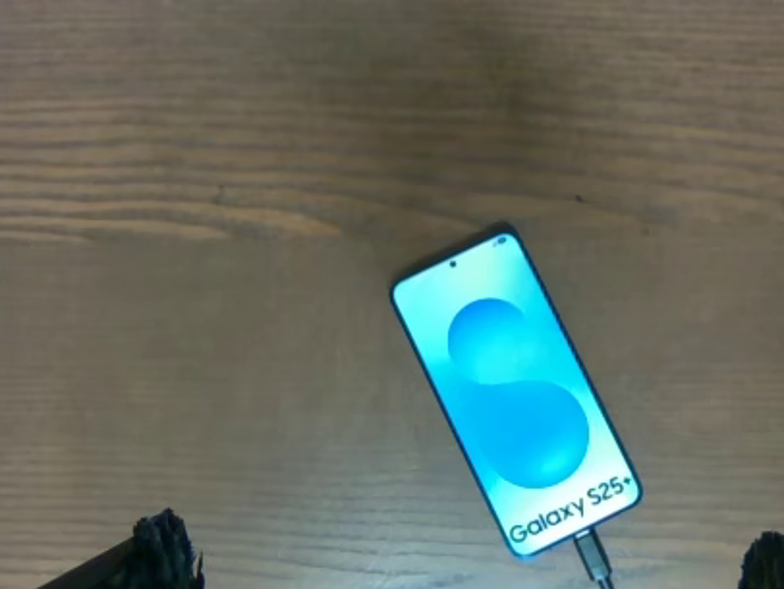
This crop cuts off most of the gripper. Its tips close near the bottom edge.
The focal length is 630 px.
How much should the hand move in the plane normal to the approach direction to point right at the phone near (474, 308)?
3mm right, then 53mm down

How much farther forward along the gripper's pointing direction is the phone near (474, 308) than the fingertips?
232mm

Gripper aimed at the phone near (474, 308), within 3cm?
Nope

